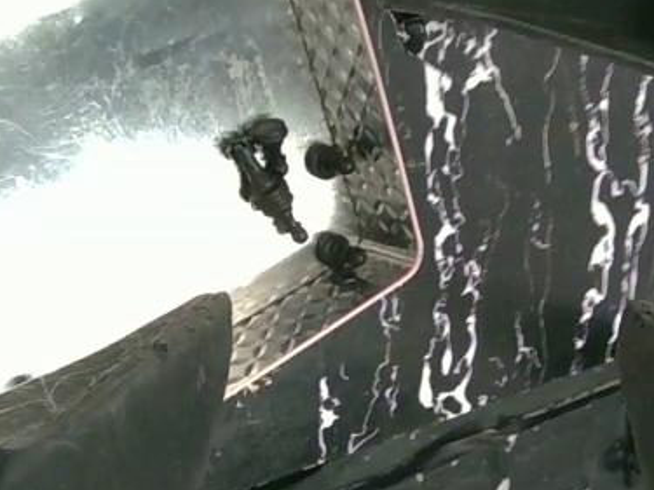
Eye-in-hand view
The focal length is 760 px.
Q: Let me know the depth of pixel (395, 225).
A: 33.1cm
Q: Let me know the depth of pixel (79, 182).
A: 28.6cm
Q: Let me know the depth of pixel (447, 103).
A: 38.2cm
Q: Let me know the depth of pixel (433, 115).
A: 37.8cm
Q: Let me know the depth of pixel (182, 54).
A: 29.7cm
